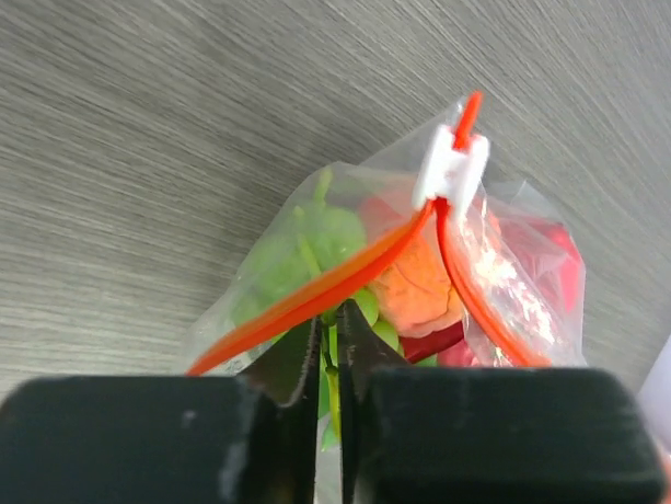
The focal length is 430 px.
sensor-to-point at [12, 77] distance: 153 mm
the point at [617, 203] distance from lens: 397 mm
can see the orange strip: Yes
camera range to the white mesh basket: Not visible
